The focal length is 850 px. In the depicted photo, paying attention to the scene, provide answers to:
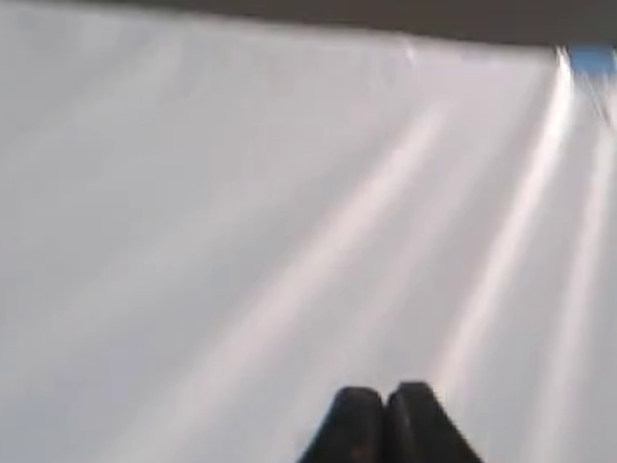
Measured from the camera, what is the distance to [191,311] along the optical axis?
469mm

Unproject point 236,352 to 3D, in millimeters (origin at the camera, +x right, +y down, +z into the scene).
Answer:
(-38, 65, 462)

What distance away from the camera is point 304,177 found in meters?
0.538

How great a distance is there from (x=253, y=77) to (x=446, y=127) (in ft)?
0.451

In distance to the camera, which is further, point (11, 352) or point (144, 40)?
point (144, 40)

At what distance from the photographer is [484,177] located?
0.579 meters

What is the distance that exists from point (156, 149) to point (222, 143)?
41 millimetres

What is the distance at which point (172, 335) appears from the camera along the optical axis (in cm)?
45.9

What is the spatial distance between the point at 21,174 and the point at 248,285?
0.454 feet

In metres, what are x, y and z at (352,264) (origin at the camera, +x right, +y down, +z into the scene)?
(0.027, 0.020, 0.512)

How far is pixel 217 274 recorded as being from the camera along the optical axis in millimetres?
485

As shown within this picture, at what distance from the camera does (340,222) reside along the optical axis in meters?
0.526

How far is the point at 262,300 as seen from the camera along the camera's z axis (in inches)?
19.00

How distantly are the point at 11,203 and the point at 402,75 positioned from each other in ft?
0.919

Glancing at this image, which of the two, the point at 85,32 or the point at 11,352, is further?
the point at 85,32

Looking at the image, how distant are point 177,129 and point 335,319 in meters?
0.154

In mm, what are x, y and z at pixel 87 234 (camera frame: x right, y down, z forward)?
(-120, 2, 479)

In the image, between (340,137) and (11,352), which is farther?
(340,137)

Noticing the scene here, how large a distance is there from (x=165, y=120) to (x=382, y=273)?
16.2 centimetres

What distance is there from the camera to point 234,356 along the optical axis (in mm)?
460

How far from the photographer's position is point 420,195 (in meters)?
0.555
